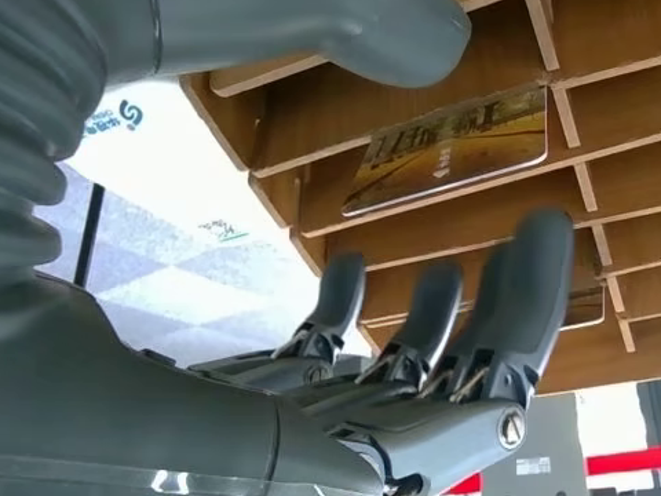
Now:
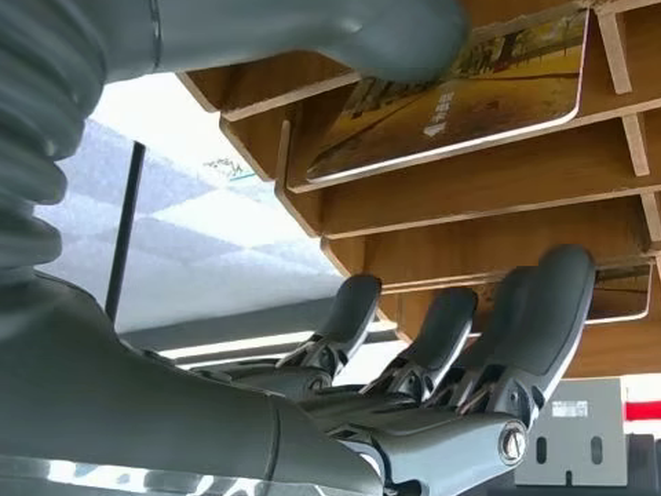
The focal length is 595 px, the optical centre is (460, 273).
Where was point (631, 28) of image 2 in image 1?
[576, 101]
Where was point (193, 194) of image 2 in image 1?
[140, 273]
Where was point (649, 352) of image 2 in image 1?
[606, 366]
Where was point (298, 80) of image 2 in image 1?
[318, 143]
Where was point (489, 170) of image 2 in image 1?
[469, 213]
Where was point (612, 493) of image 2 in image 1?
out of view
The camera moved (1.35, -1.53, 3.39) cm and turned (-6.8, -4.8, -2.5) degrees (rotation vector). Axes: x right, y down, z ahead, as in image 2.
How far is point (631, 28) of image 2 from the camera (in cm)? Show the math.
Match in image 1: (576, 101)
Lens distortion: small
Corrected for the turn = (576, 101) rotated by (6.8, 4.8, 2.5) degrees = (645, 24)
Shift in x = 645 − 631 = 14 px
Pixels from centre = 645 − 460 = 185 px
Depth = (focal length × move right − pixels from centre × move ahead) ÷ shift = (595 × 1.35 − 185 × 3.39) ÷ 14 = (803.25 − 627.15) ÷ 14 = 176.1 ÷ 14 = 12.6 cm
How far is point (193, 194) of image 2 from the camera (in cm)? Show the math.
Match in image 1: (140, 273)
Lens distortion: small
Corrected for the turn = (140, 273) rotated by (6.8, 4.8, 2.5) degrees = (201, 191)
Shift in x = 201 − 193 = 8 px, too small to triangulate
Depth ≈ 209.6 cm
